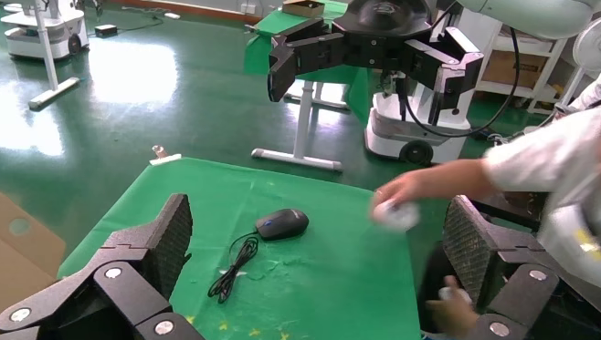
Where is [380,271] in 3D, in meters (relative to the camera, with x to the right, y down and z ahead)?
(0.142, 0.182, 0.704)

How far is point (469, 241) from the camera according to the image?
13.7 centimetres

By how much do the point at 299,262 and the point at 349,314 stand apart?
134 mm

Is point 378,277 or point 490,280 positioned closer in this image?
point 490,280

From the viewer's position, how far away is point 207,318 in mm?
589

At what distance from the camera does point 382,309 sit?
24.94 inches

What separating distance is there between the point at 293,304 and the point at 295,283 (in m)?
0.04

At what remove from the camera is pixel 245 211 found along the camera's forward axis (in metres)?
0.82

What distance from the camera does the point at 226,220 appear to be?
79.0 centimetres

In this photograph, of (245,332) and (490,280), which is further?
(245,332)

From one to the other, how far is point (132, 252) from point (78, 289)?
0.02m

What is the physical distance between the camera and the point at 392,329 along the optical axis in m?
0.60

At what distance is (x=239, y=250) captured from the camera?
0.72m

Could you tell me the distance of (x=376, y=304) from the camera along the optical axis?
2.100 feet

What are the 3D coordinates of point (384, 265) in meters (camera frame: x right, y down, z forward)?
(0.153, 0.175, 0.717)

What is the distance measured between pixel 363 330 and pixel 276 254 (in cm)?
20.7

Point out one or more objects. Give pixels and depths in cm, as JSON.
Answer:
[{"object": "mouse", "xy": [282, 224], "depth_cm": 74.9}]
